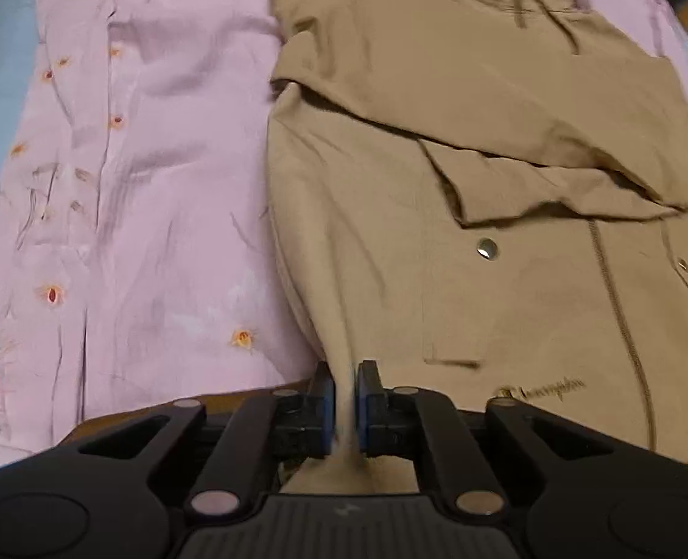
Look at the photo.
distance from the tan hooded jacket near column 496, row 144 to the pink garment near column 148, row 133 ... 0.253 metres
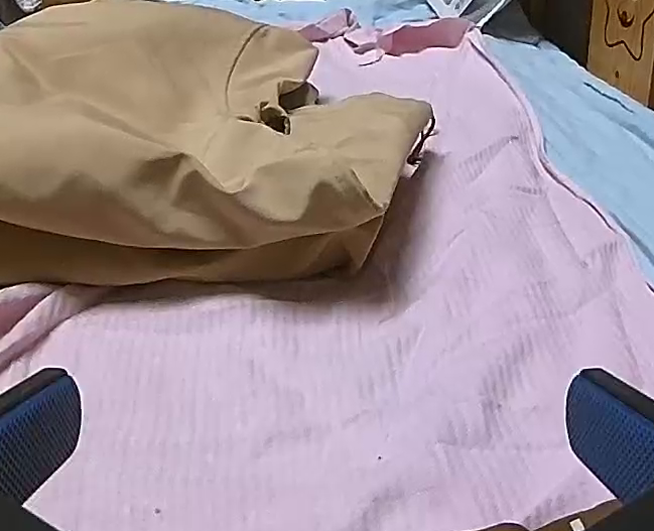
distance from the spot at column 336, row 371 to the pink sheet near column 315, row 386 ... 0.013 metres
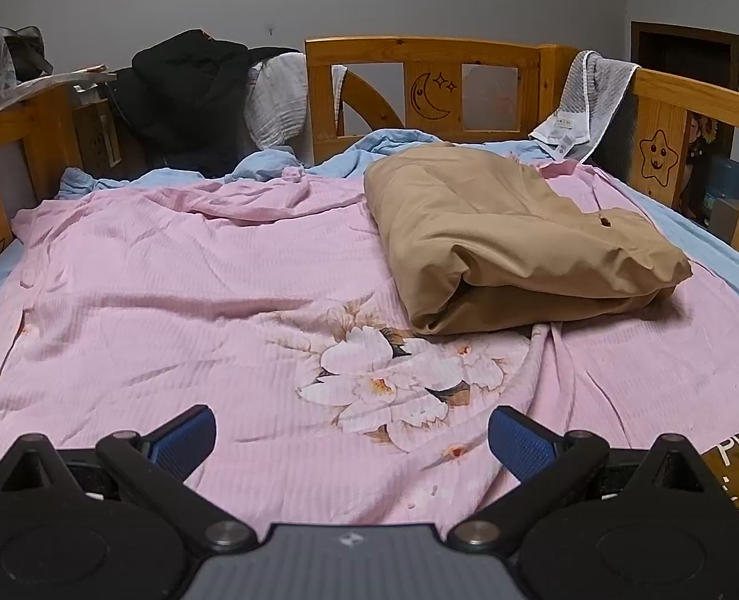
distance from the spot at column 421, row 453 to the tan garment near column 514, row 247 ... 0.170 metres
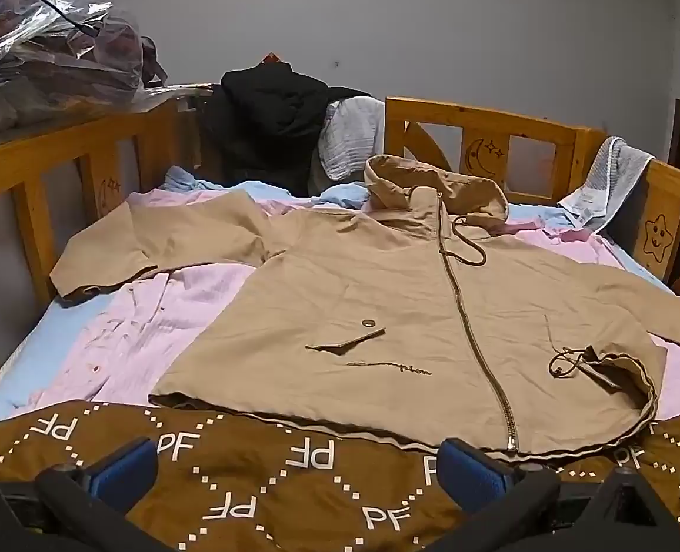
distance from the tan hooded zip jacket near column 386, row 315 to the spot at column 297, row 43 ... 2.368 metres
